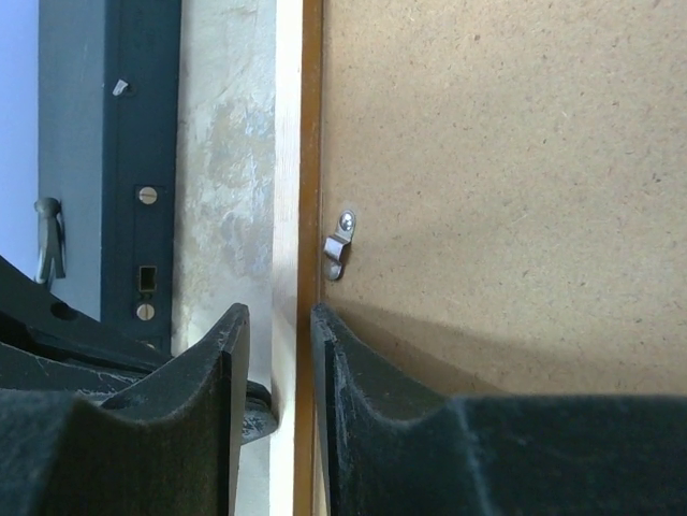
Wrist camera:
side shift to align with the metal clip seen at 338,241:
Right: 18 mm
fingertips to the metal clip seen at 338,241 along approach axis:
15 mm
